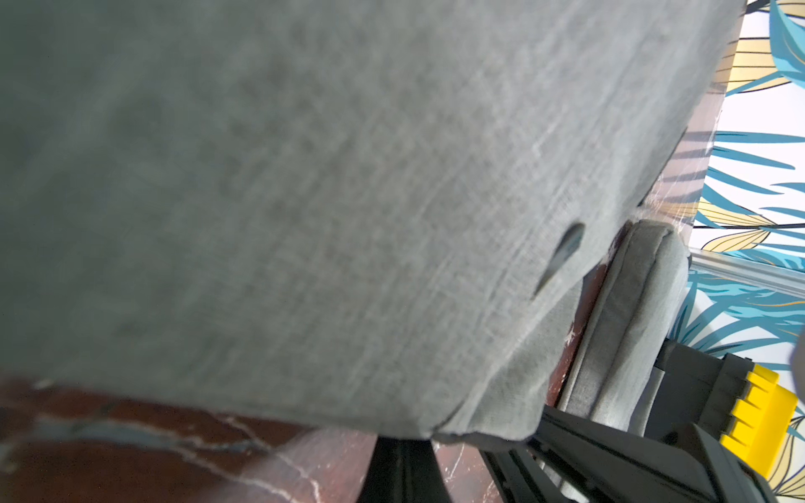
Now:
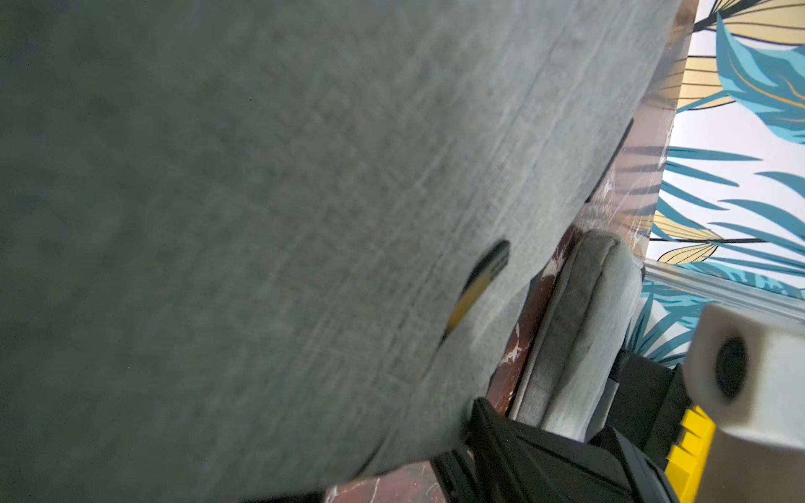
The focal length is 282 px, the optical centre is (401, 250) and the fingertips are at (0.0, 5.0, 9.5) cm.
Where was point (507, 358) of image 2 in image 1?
[564, 342]
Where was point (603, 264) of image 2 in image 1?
[657, 252]
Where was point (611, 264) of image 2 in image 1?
[665, 252]
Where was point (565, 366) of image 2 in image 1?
[619, 350]
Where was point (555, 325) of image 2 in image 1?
[608, 311]
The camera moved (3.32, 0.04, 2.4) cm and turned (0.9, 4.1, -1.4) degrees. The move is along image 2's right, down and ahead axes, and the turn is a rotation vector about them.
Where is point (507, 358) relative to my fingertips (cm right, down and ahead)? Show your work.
Match in image 1: (564, 342)
Lens distortion: small
With the camera's turn undone = (564, 342) rotated by (-0.9, -4.1, 1.4) degrees = (537, 347)
Parallax in x = 537 - 507 = 30 px
Pixels from centre = 537 - 401 = 136 px
Depth = (focal length * move right - pixels from centre * move ahead) / parallax = (282 * 3.32 - 136 * 2.4) / 30 = (936.24 - 326.4) / 30 = 609.84 / 30 = 20.3 cm
Right of the camera ≈ 7.6 cm
Down from the camera ≈ 7.3 cm
Offset = (right, down, depth) - fingertips = (7.6, 7.3, 20.3) - (0.0, 5.0, 9.5) = (7.6, 2.3, 10.8) cm
Is that point where the fingertips would close? no
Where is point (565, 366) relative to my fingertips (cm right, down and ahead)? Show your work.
Match in image 1: (619, 350)
Lens distortion: small
With the camera's turn undone = (619, 350) rotated by (-0.9, -4.1, 1.4) degrees = (587, 355)
Parallax in x = 587 - 565 = 22 px
Pixels from centre = 587 - 401 = 186 px
Depth = (focal length * move right - pixels from centre * move ahead) / parallax = (282 * 3.32 - 186 * 2.4) / 22 = (936.24 - 446.4) / 22 = 489.84 / 22 = 22.3 cm
Right of the camera ≈ 13.0 cm
Down from the camera ≈ 8.6 cm
Offset = (right, down, depth) - fingertips = (13.0, 8.6, 22.3) - (0.0, 5.0, 9.5) = (13.0, 3.6, 12.8) cm
Is that point where the fingertips would close? no
